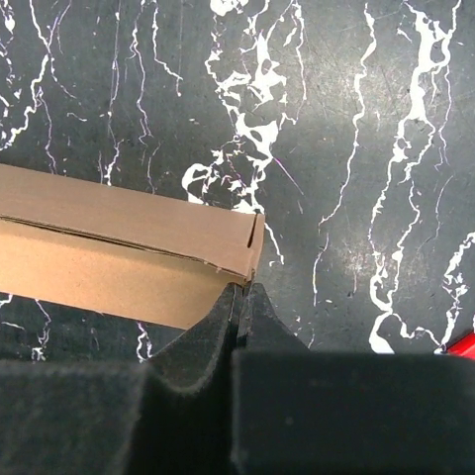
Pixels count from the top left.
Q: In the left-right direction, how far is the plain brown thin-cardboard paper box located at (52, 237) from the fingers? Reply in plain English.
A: Should be 2.8 in left.
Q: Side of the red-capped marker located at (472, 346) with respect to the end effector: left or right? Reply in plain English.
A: Right, I think.
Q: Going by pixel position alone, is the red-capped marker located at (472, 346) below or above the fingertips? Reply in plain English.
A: The red-capped marker located at (472, 346) appears below the fingertips in the picture.
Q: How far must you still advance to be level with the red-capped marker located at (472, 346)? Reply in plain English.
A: It's 2.1 in.
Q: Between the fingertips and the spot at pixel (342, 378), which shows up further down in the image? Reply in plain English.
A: In the image, the spot at pixel (342, 378) appears further down.
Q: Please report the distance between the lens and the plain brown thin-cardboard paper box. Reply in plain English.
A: That's 6.2 in.
